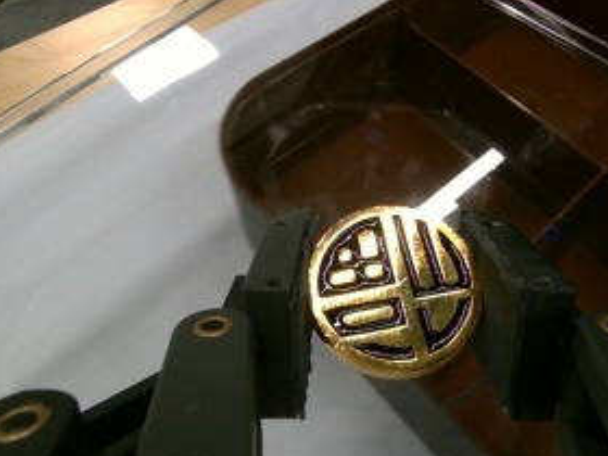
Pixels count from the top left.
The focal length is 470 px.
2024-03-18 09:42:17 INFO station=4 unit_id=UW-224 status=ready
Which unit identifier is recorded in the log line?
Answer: UW-224
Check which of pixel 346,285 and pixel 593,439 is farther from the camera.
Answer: Pixel 346,285.
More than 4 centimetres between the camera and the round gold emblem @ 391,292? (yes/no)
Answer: Yes.
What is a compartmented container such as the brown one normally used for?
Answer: It is normally used for storing and organising small items.
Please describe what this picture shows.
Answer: A black two-fingered gripper holds a round gold and black emblem near a dark brown, glossy compartmented container on a pale surface.
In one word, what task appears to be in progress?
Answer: Grasping
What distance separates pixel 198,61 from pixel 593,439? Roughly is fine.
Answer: 30 centimetres.
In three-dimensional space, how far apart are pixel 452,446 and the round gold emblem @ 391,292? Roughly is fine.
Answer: 11 centimetres.
